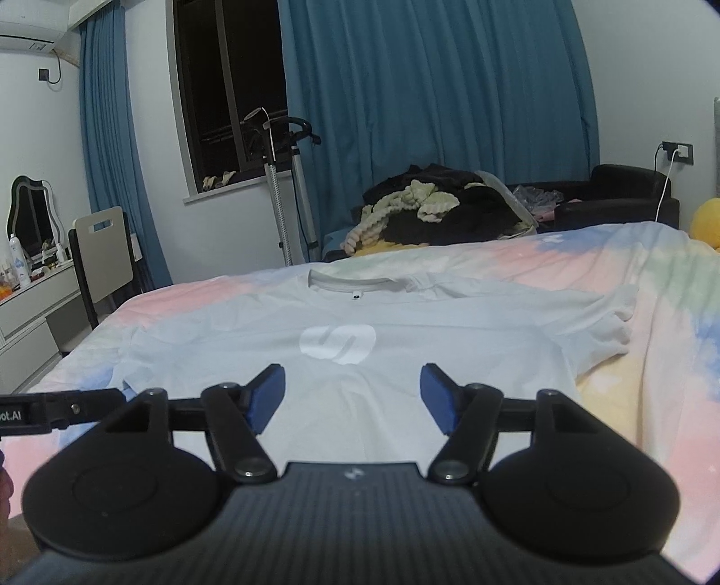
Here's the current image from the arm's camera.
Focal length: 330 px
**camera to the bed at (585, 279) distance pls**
454 mm

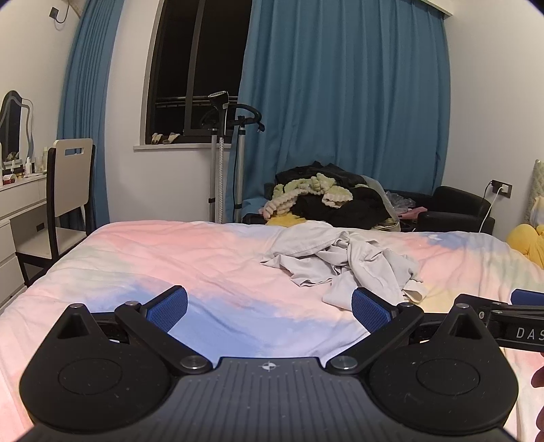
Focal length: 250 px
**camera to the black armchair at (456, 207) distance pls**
1442 mm

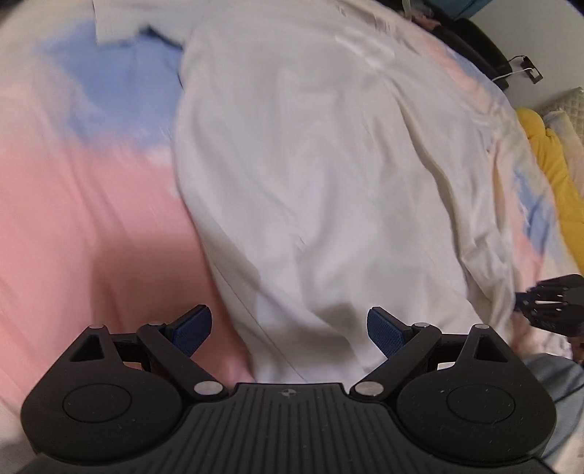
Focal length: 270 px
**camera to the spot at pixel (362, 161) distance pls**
246 mm

